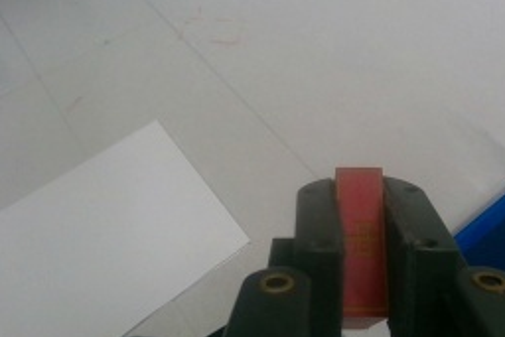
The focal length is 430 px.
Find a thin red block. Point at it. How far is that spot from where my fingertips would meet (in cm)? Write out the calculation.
Where the fingertips would meet: at (352, 215), depth ≈ 11.2 cm
Thin red block: at (361, 241), depth ≈ 9.5 cm
Forward = object depth - fingertip depth = 9.5 - 11.2 = -1.7 cm
Right of the fingertips ≈ 0.1 cm
Down from the fingertips ≈ 0.5 cm
Straight-line distance = √(forward² + right² + down²) = √((-1.7)² + 0.1² + 0.5²) = 1.8 cm
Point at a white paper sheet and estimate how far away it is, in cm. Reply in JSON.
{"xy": [50, 280], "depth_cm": 20.6}
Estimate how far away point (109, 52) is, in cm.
28.9
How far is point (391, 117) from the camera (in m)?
0.242
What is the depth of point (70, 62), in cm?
28.7
